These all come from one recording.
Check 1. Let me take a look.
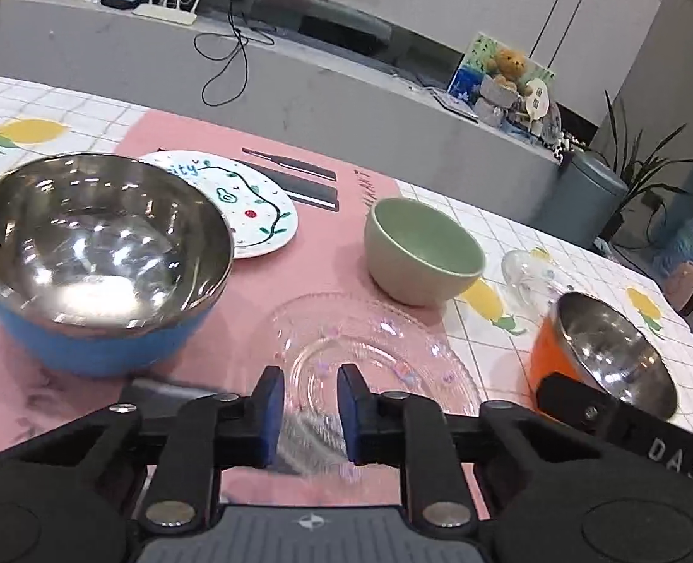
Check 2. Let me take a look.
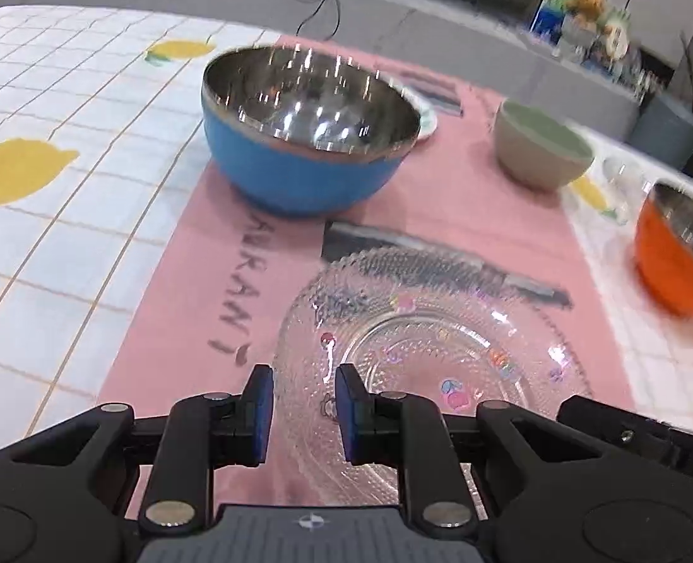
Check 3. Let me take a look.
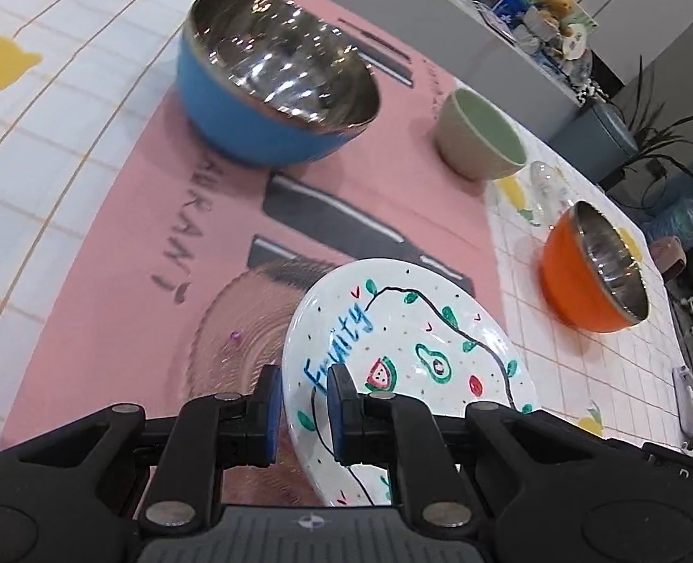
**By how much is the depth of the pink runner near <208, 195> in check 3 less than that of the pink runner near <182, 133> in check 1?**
7.2 inches

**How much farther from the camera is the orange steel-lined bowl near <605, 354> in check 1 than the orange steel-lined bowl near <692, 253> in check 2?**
2.0 inches

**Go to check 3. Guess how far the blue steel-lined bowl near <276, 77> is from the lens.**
around 10.9 inches

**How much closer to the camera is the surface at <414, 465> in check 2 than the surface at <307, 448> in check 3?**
2.8 inches

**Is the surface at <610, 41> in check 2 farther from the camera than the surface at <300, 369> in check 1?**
yep

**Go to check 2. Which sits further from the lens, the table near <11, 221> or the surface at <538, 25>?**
the surface at <538, 25>

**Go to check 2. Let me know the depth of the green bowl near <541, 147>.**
around 13.5 inches

